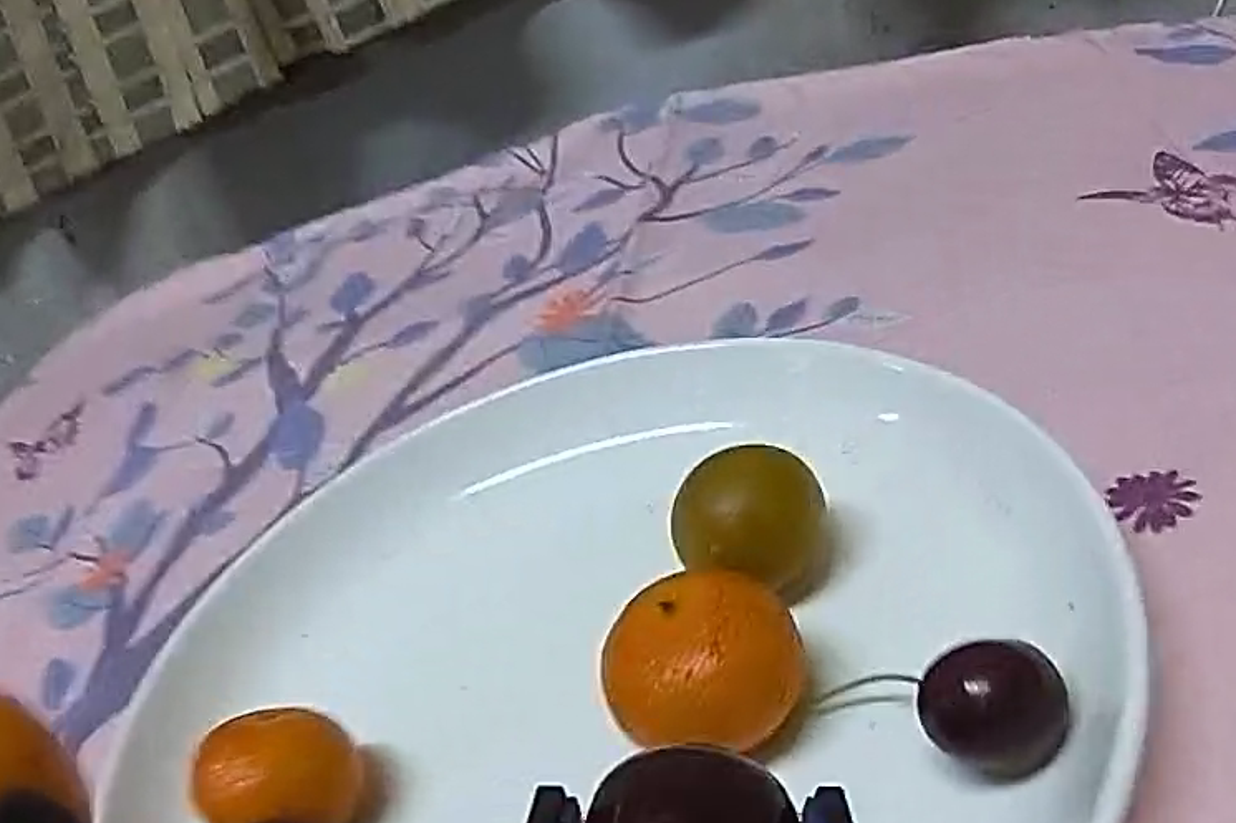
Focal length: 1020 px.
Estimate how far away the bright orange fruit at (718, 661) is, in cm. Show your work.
True span ≈ 4.4 cm
Edge pixels: (600, 661), (804, 661)
Span in the image = 804 − 600 = 204 px
Distance from the camera = focal length × true span / span in the image = 1020 × 4.4 / 204 = 22.0 cm
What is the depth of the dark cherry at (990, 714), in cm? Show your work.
True span ≈ 2.5 cm
Edge pixels: (966, 764), (1026, 644)
Span in the image = √((1026 − 966)² + (764 − 644)²) = 134 px
Distance from the camera = focal length × true span / span in the image = 1020 × 2.5 / 134 = 19.0 cm
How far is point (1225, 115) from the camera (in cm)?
40.1
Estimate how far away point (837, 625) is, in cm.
24.5
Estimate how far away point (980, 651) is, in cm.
18.7
